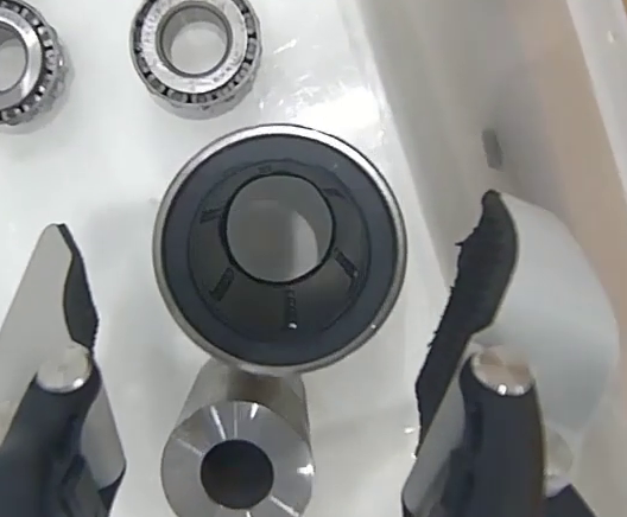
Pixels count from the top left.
- Not the pixel distance, the real one: how far is point (x=441, y=132) from point (x=248, y=423) in m? Round it.
- 0.09 metres
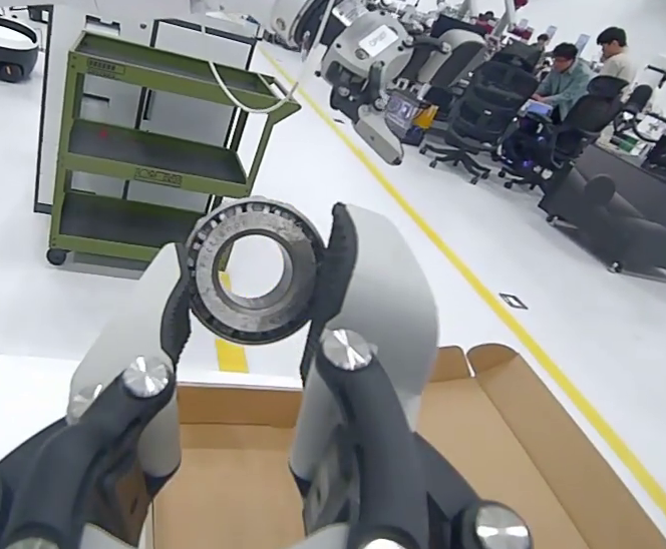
- Not the pixel distance, the real one: how far is the cart located at (x=155, y=159) from the bearing located at (x=251, y=323) in m? Round it.
- 1.50 metres
